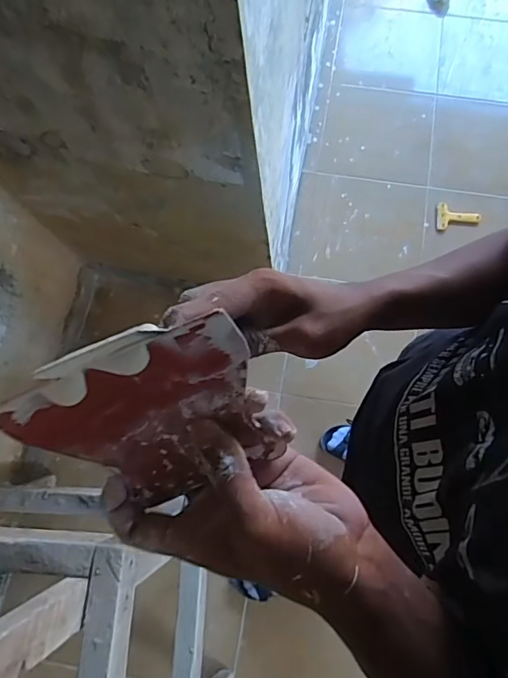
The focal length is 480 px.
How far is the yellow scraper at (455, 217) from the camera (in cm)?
170.1
